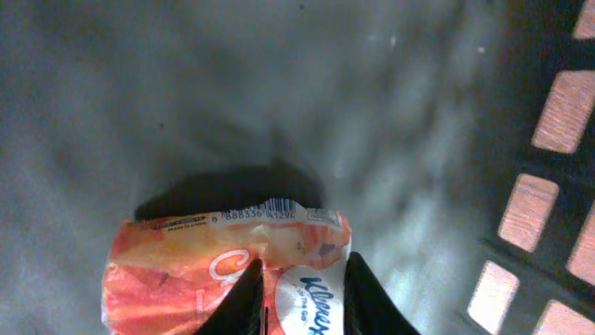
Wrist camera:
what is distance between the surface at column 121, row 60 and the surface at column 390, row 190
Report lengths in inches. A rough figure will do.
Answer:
4
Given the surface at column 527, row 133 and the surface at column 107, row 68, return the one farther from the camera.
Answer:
surface at column 527, row 133
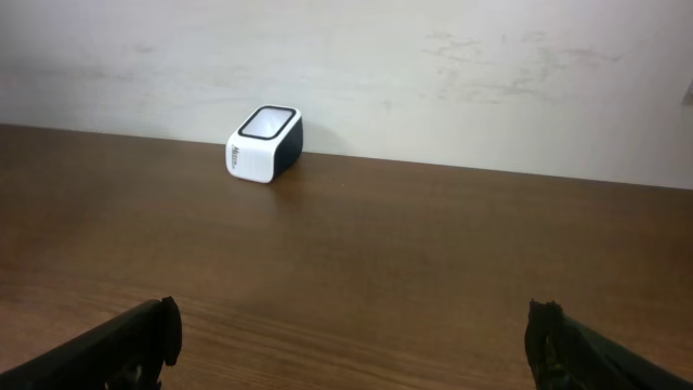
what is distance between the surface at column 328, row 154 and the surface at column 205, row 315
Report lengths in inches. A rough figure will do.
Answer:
16
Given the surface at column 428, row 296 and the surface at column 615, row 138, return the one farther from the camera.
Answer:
surface at column 615, row 138
